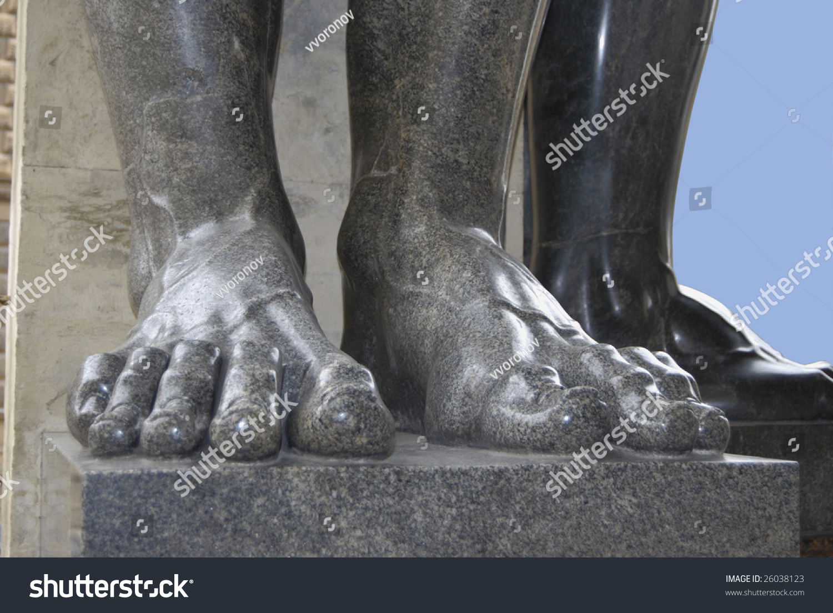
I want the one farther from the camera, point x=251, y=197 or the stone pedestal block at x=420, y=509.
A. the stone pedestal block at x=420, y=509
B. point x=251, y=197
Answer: B. point x=251, y=197
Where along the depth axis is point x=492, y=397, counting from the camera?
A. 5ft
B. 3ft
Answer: A. 5ft
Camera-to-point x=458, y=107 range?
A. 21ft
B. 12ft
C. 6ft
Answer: C. 6ft
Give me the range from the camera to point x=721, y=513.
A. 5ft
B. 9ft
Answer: A. 5ft
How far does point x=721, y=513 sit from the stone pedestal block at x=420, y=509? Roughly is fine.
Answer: 1ft
